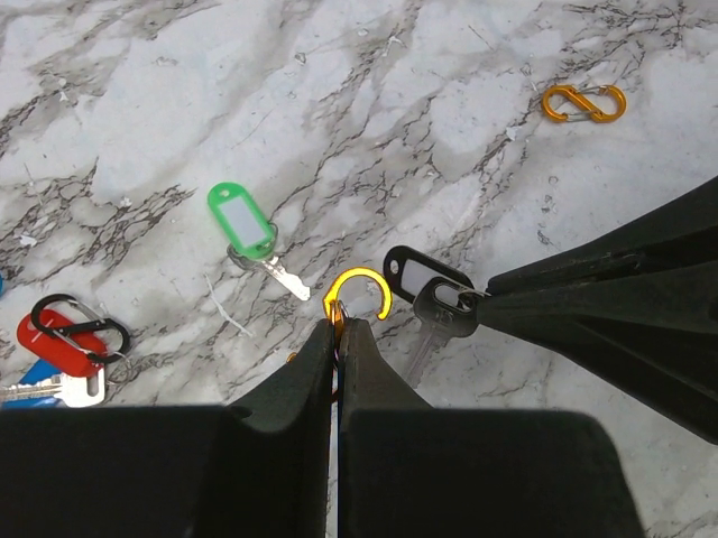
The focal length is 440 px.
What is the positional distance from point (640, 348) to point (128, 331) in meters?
0.230

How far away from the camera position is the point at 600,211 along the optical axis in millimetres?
254

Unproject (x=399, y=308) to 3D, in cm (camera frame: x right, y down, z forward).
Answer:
(2.0, 1.8, 24.0)

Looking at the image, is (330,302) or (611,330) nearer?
(611,330)

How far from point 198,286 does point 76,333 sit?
65 mm

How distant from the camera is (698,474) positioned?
0.232 m

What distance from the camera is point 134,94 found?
0.832ft

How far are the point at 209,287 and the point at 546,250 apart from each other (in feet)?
0.620

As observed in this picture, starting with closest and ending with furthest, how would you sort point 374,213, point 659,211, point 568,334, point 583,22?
point 659,211 → point 568,334 → point 374,213 → point 583,22

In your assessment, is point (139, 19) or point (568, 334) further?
point (139, 19)

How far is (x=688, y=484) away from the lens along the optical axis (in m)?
0.231

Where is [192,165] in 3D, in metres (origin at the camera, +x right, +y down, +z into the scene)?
(-0.097, -0.062, 0.248)

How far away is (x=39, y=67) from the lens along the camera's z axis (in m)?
0.254

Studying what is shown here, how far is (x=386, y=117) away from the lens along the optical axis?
10.14 inches

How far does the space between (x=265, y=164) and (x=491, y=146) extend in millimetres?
132

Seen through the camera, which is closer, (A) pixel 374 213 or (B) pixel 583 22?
(A) pixel 374 213

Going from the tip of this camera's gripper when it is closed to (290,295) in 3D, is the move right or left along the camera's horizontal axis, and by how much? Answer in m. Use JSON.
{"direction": "left", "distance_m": 0.032}

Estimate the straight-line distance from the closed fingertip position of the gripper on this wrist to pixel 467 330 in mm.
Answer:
47

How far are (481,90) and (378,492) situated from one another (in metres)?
0.274

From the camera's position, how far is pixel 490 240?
248 mm

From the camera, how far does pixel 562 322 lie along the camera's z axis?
130 mm

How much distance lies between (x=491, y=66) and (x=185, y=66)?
18.4 centimetres

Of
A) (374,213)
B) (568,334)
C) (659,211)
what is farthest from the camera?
(374,213)

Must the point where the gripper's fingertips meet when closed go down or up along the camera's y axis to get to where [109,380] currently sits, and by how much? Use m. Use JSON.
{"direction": "down", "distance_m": 0.036}

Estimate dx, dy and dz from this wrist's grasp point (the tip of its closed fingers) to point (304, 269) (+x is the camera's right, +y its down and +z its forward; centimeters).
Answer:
(-2.5, -2.1, 9.2)

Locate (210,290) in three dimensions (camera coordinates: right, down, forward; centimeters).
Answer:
(-8.3, 0.9, 23.7)

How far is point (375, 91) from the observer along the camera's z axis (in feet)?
0.853
